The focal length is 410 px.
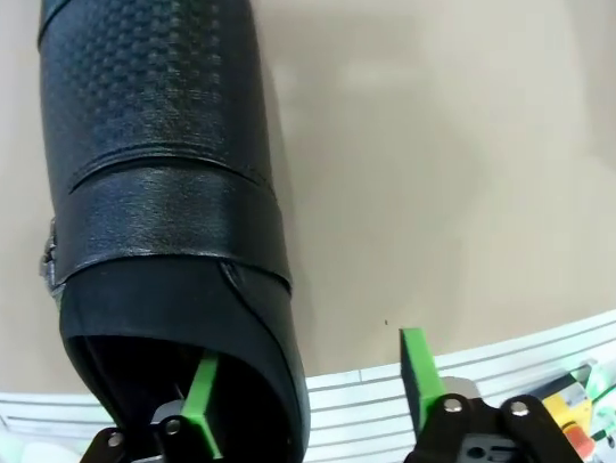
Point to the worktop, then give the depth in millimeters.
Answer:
[456, 130], 173 millimeters

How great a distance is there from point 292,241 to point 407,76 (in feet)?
0.292

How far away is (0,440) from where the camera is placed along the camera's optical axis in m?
0.406

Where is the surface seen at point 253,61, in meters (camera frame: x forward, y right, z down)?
(0.132, -0.019, -0.058)

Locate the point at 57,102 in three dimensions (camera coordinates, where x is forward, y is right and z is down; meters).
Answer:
(0.116, -0.084, -0.044)

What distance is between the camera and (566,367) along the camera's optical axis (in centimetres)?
42.1

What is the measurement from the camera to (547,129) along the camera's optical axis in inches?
6.88

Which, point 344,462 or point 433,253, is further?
point 344,462

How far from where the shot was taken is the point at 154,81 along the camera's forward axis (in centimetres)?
10.9

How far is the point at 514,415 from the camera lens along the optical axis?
9.2cm

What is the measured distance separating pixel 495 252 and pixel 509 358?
27.3cm

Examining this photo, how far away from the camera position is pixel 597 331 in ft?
1.325

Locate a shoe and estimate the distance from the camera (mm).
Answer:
[165,187], 100 mm

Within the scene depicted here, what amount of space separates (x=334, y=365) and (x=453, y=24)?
0.592 feet

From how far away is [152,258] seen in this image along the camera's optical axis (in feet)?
0.307

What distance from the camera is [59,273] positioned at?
0.097 meters

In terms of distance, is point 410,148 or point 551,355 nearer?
point 410,148

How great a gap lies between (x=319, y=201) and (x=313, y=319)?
0.205 ft

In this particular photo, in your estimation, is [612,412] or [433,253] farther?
[612,412]
